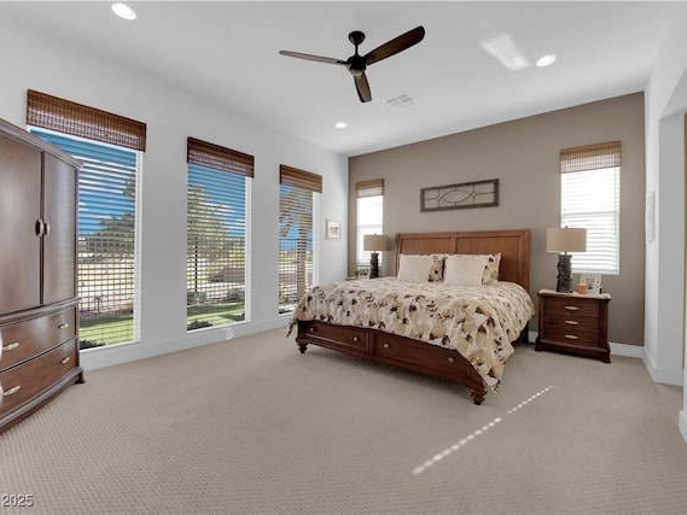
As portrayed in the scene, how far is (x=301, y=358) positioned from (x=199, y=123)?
2.98 metres

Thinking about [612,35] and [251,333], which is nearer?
[612,35]

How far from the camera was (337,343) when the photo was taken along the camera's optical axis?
344cm

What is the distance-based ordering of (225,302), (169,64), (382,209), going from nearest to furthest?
(169,64), (225,302), (382,209)

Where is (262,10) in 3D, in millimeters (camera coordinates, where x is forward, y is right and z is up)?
(2512, -604, 1858)

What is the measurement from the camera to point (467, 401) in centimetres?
251

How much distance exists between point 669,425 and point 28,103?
5.28 meters

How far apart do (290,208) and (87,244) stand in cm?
260

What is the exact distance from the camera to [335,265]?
589 cm

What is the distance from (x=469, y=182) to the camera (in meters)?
4.74

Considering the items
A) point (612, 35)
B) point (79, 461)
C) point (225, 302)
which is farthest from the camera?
point (225, 302)

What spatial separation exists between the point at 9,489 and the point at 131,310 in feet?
6.87

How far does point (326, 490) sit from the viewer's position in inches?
62.4

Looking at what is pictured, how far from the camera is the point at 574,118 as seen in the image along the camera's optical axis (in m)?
3.96

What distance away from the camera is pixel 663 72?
2672 mm

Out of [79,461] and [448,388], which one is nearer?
[79,461]

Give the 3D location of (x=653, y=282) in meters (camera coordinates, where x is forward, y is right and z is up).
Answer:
(3.08, 2.94, -0.24)

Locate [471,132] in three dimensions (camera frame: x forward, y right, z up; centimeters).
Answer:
(474, 185, 181)

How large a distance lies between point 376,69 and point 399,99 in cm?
71

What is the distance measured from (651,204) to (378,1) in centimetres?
309

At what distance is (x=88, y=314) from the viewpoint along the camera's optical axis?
326cm

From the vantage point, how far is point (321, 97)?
12.7 feet

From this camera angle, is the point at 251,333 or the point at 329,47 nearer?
the point at 329,47
